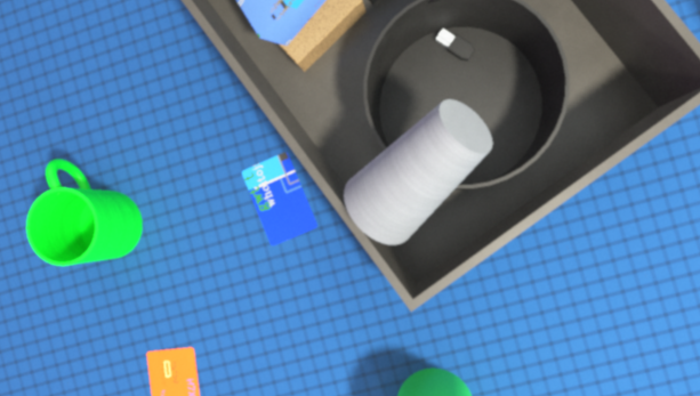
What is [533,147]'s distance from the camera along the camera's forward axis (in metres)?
0.532

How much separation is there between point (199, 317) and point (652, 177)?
0.481 metres

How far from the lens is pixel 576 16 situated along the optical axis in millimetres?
565

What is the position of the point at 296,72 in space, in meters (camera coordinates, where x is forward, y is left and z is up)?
(0.604, 0.056, 0.131)

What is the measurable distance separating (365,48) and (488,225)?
8.59 inches

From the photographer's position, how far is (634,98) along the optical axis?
0.556 metres

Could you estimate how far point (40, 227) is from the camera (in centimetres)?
57.2

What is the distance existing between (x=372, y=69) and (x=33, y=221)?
35.9 cm

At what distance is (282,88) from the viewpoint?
0.606m

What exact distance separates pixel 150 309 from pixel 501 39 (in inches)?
18.23

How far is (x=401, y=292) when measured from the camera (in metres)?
0.467

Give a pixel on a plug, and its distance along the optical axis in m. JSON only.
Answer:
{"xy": [456, 45], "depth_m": 0.566}

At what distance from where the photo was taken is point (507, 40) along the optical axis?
0.570 metres

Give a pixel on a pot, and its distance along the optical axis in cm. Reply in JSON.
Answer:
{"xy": [490, 81], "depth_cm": 57.2}

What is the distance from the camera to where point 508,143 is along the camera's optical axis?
1.863 ft

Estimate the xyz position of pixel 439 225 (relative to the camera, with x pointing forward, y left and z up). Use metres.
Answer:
(0.579, -0.090, -0.028)
